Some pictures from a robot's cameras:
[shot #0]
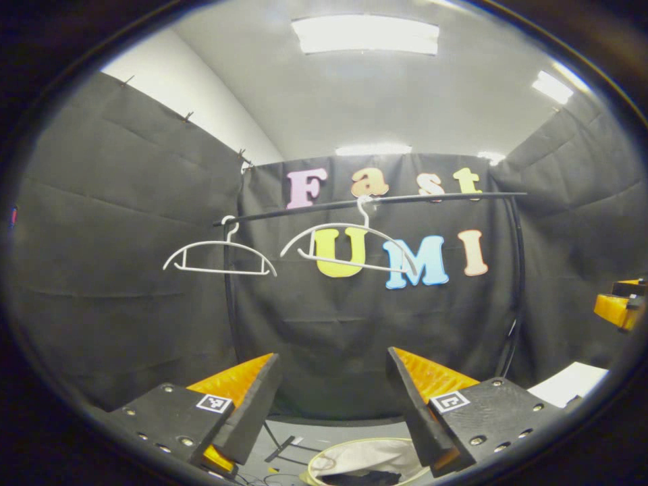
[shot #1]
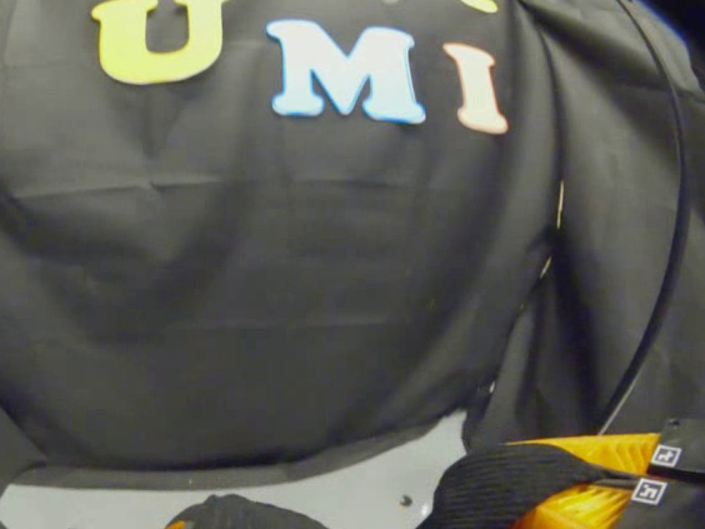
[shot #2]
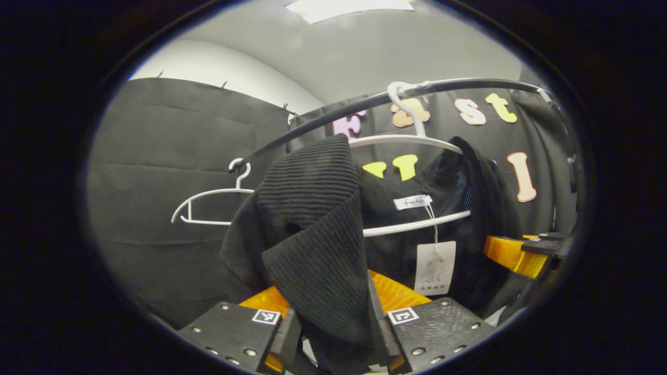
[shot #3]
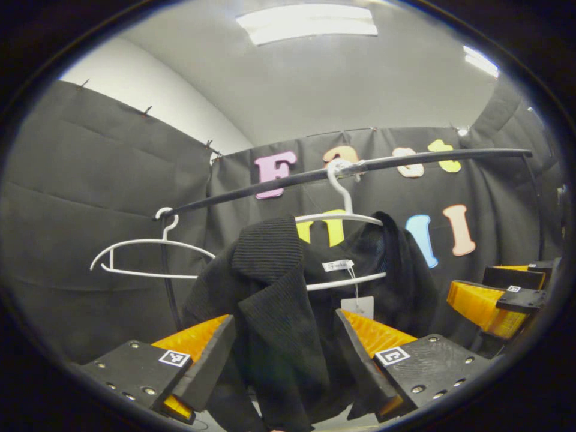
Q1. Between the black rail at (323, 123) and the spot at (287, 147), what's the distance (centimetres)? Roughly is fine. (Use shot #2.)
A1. 108

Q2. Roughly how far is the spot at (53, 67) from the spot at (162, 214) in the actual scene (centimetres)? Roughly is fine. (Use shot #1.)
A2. 46

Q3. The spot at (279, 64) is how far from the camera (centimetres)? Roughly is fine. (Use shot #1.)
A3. 73

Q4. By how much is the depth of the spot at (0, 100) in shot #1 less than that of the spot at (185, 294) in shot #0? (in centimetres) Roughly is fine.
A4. 35

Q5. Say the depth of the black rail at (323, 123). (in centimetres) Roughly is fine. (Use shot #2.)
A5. 24

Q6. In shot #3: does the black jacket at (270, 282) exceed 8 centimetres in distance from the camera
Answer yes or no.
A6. yes

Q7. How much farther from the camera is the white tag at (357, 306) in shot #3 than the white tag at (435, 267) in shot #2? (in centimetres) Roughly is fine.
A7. 8

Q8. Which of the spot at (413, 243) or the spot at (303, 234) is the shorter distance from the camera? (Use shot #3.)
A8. spot at (413, 243)

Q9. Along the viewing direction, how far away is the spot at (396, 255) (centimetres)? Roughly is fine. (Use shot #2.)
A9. 17

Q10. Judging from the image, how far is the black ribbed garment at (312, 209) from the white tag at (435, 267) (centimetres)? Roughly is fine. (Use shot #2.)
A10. 18

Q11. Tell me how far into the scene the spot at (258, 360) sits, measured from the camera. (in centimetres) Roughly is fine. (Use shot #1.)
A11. 87

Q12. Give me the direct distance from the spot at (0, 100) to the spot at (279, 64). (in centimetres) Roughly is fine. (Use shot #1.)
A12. 59

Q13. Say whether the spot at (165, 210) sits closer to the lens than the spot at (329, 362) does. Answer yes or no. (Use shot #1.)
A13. yes

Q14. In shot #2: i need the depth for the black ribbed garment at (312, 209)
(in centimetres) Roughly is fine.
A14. 9

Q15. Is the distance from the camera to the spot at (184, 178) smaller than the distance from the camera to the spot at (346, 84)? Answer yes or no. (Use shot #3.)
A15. yes

